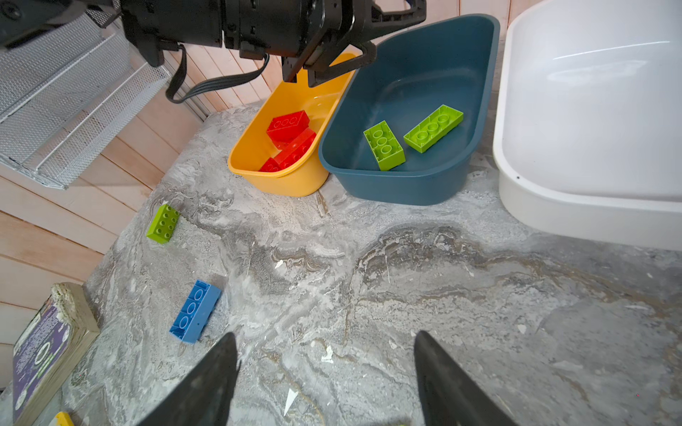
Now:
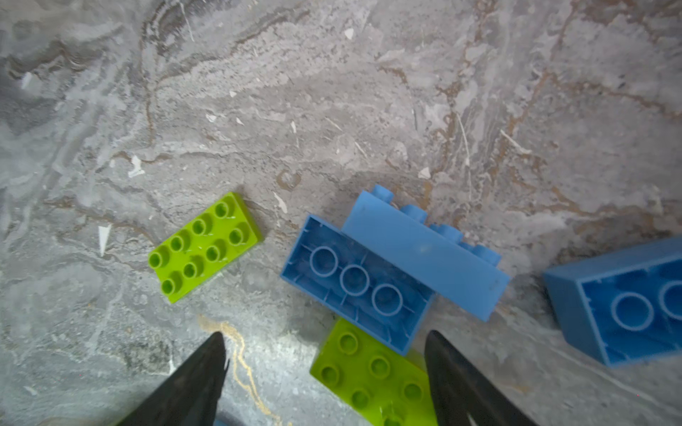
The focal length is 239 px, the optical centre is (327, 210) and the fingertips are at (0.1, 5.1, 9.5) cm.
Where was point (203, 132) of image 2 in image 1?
[384, 354]
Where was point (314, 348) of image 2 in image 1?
out of view
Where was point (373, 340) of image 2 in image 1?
out of view
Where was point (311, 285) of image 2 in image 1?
out of view
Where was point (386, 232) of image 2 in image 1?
out of view
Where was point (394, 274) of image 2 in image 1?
out of view
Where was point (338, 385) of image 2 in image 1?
out of view
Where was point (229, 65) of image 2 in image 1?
[413, 311]
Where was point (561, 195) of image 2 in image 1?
out of view
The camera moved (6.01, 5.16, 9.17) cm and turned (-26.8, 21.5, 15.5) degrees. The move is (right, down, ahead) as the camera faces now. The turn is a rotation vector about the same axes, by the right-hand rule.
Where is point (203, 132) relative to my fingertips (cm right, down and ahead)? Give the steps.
Match in image 1: (384, 354)
Lens distortion: small
With the camera's turn undone = (384, 354) rotated by (26.8, -21.5, -15.5) degrees = (308, 220)
Shift in x = 308 − 203 = 105 px
Pixels from centre = 308 − 327 = -19 px
Depth = (focal length × move right − pixels from centre × move ahead) / shift = (239 × 6.01 − (-19) × 9.17) / 105 = (1436.39 − (-174.23)) / 105 = 1610.62 / 105 = 15.3 cm
Right of the camera ≈ -7.9 cm
Down from the camera ≈ -4.6 cm
From the fingertips = (right, down, depth) − fingertips = (-7.9, -4.6, 15.3) − (0.1, 5.1, 9.5) = (-8.0, -9.7, 5.8) cm
Between the fingers? no
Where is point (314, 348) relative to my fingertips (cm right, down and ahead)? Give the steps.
Match in image 1: out of view, so can't triangulate
Estimated depth ≈ 13.5 cm
Right of the camera ≈ -0.7 cm
Down from the camera ≈ 7.3 cm
From the fingertips = (right, down, depth) − fingertips = (-0.7, 7.3, 13.5) − (0.1, 5.1, 9.5) = (-0.8, 2.2, 4.0) cm
Between the fingers? no
